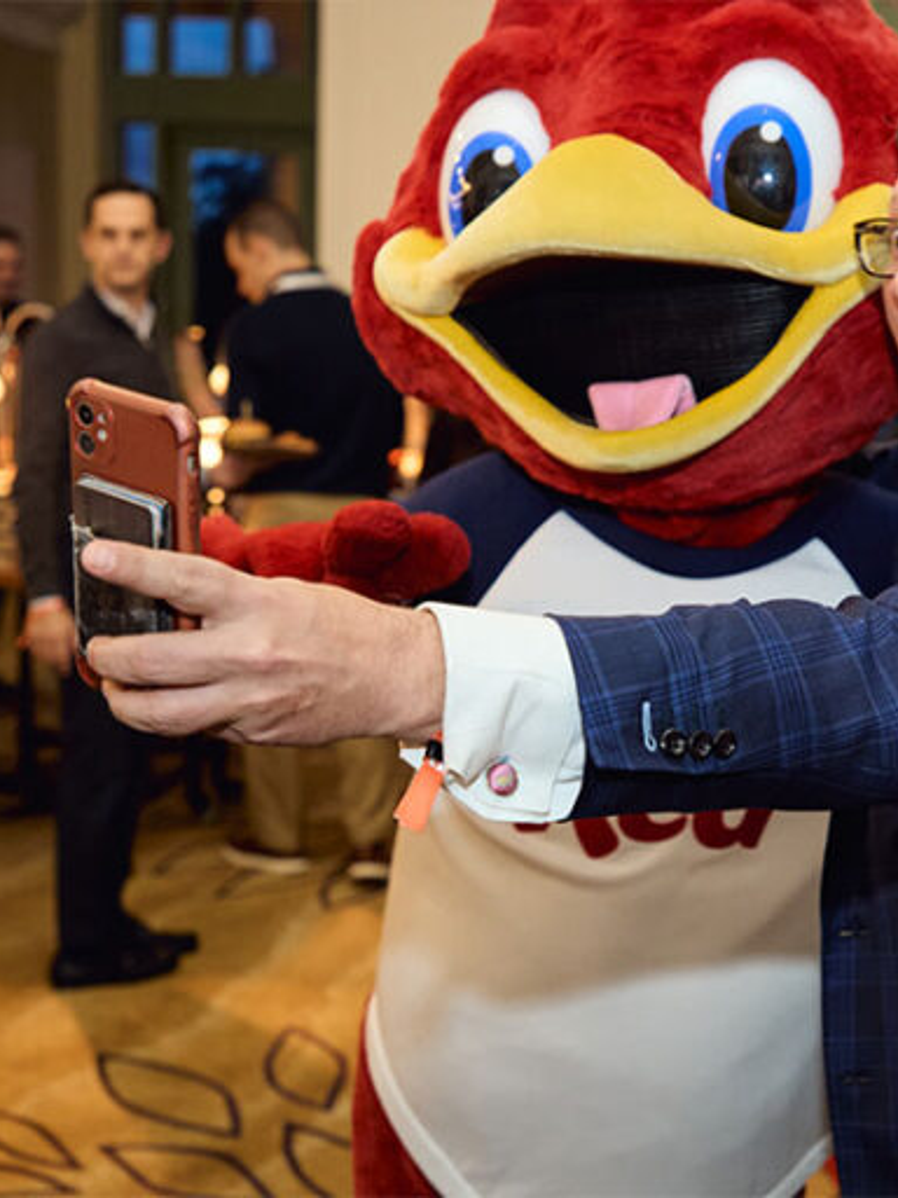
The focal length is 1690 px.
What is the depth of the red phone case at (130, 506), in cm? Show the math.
Opposite edges: (88, 378), (98, 687)
Physical size: about 16.2 cm
Apparent size = sqrt((98 - 88)^2 + (687 - 378)^2) = 309 px
Distance = focal length * physical size / apparent size = 1690 * 16.2 / 309 = 88.6 cm
